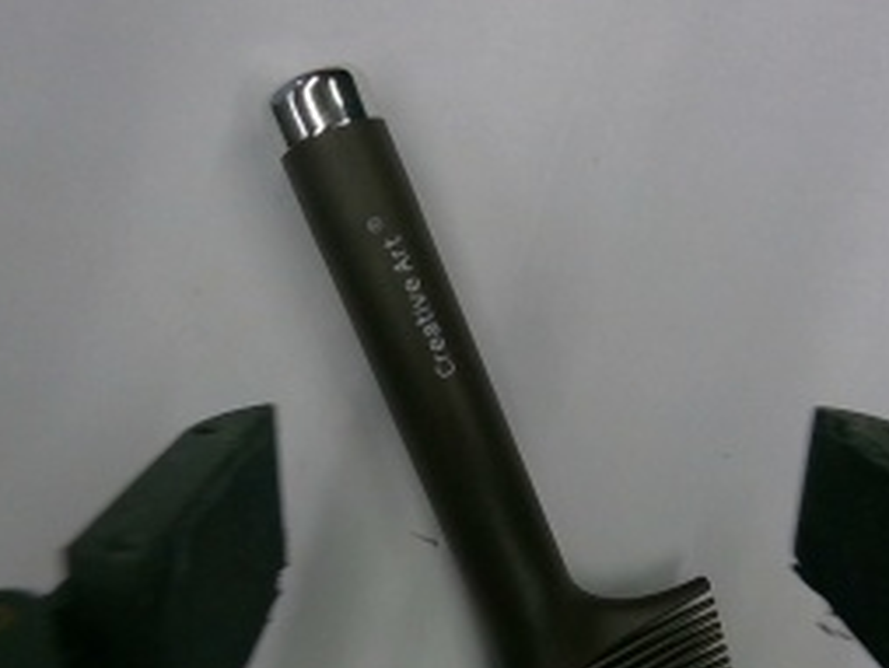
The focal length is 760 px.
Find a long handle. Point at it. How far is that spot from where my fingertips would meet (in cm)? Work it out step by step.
Where the fingertips would meet: pixel (534, 452), depth ≈ 11.2 cm
Long handle: pixel (348, 180), depth ≈ 12.3 cm
Ahead = object depth − fingertip depth = 12.3 − 11.2 = 1.1 cm
Right of the fingertips ≈ -2.9 cm
Down from the fingertips ≈ -4.3 cm
Straight-line distance = √(ahead² + right² + down²) = √(1.1² + (-2.9)² + (-4.3)²) = 5.3 cm
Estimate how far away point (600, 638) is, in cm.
14.5
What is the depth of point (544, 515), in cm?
14.4
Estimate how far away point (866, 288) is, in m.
0.162
